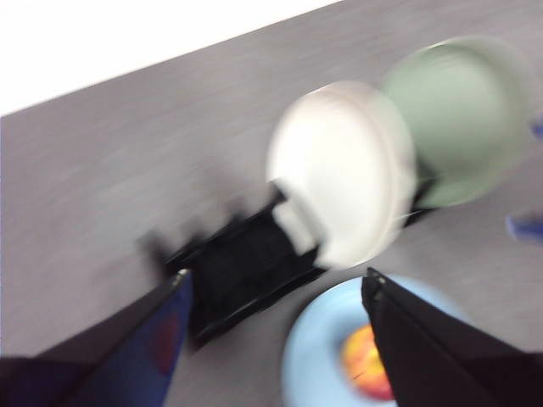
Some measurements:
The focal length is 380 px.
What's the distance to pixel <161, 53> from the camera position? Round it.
73 centimetres.
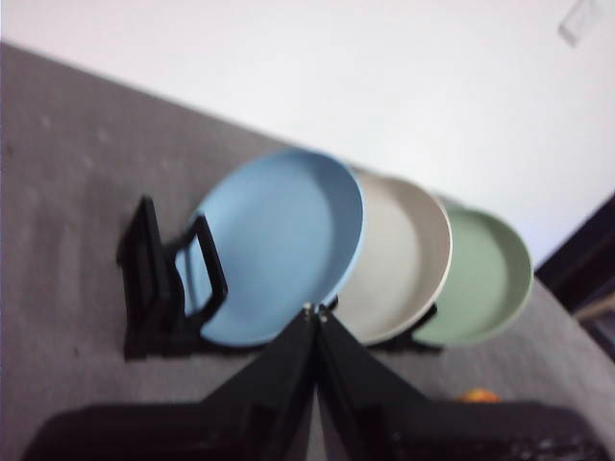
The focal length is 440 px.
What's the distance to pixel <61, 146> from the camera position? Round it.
50 centimetres.
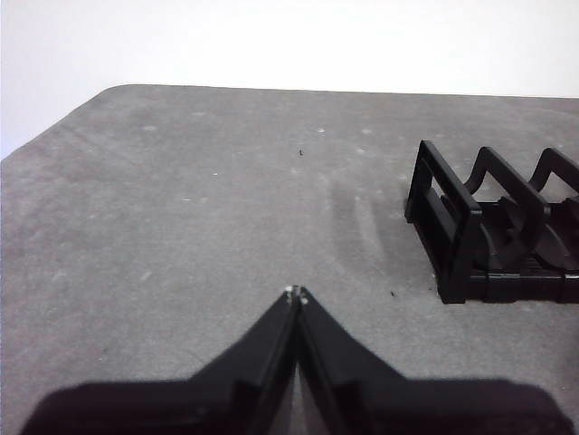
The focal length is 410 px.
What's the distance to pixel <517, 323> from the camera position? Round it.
29 centimetres.
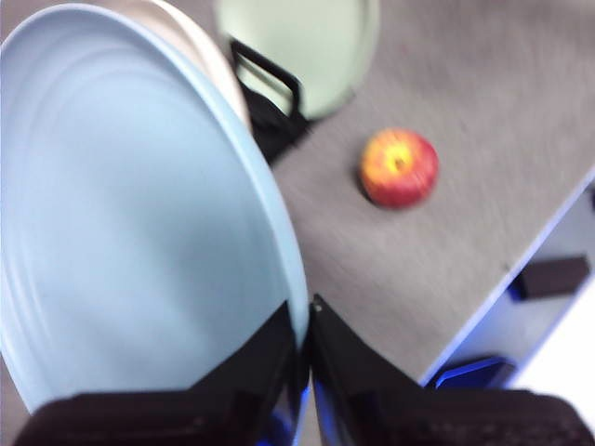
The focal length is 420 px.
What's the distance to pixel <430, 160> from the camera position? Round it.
41 centimetres.
